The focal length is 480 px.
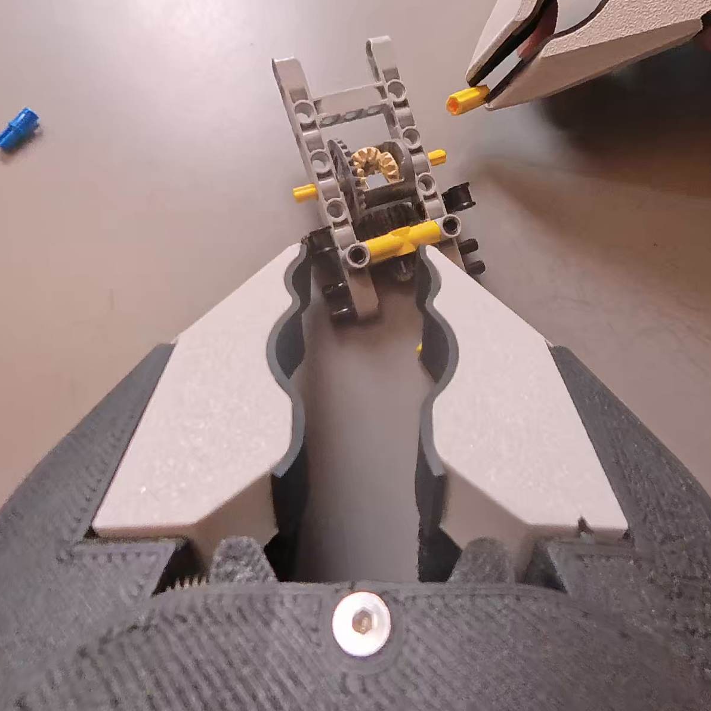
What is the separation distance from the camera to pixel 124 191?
6.21 inches

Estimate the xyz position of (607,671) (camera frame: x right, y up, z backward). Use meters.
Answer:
(0.025, -0.030, -0.051)

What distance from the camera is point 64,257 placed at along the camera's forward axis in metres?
0.151

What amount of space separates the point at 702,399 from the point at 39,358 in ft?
0.717

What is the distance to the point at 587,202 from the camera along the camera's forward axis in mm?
181

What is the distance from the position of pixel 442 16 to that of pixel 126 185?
0.486 feet

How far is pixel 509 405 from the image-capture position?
0.083 m

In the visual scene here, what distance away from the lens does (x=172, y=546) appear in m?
0.065

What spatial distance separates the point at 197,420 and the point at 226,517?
0.060ft

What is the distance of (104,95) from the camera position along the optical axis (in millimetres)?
163

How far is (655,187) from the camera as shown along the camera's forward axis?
18.6 centimetres

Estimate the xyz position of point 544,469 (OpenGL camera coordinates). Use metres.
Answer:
(0.028, -0.016, -0.073)

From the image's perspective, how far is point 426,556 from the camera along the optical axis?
5.89 inches

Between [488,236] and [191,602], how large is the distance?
0.152 meters

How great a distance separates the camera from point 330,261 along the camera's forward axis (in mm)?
160

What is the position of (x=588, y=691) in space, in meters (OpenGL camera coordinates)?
(0.022, -0.031, -0.050)

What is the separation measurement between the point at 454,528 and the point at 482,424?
16 mm
